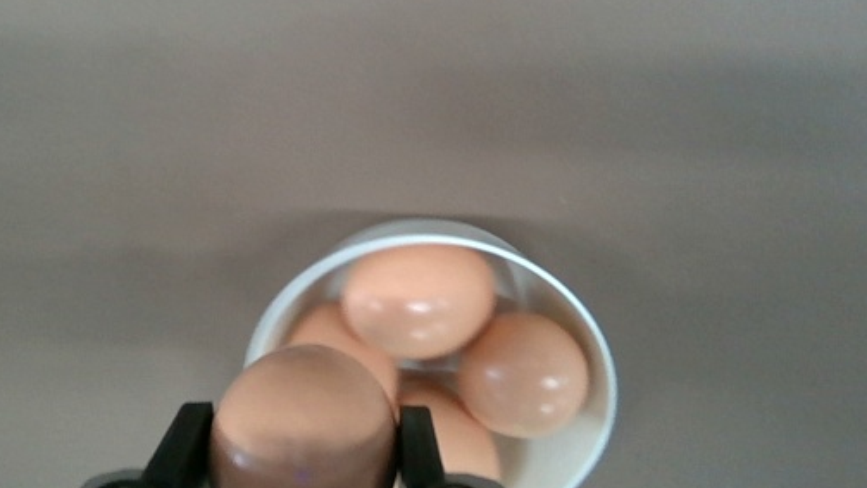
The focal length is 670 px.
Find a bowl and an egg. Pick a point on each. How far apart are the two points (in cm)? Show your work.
Bowl: pixel (545, 471), depth: about 23.4 cm
Egg: pixel (414, 300), depth: about 20.7 cm
Gap across the image: about 8.1 cm
Depth gap = 23.4 - 20.7 = 2.7 cm
Straight-line distance = sqrt(gap across the image^2 + depth gap^2) = sqrt(8.1^2 + 2.7^2) = 8.5 cm
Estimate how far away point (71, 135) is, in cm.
24.7
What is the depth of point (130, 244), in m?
0.261
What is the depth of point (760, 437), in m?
0.267
